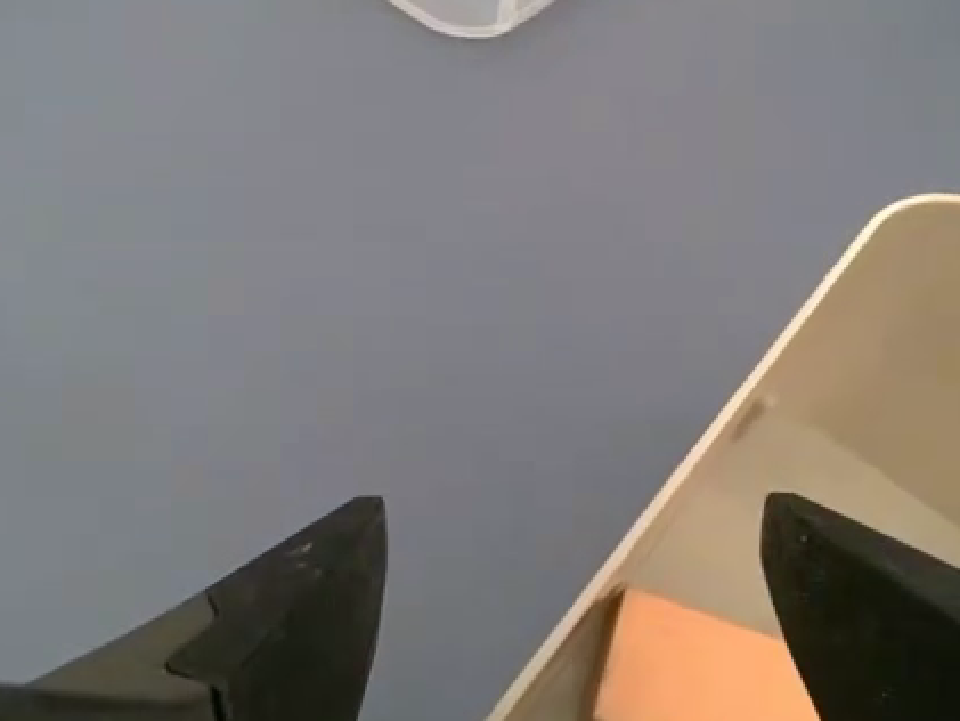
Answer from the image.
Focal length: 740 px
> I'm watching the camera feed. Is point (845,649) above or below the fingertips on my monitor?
below
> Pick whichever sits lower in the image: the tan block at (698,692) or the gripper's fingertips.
the tan block at (698,692)
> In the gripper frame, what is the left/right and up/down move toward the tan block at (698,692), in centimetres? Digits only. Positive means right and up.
(+2.9, -5.1)
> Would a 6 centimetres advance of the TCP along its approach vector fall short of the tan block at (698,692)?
no
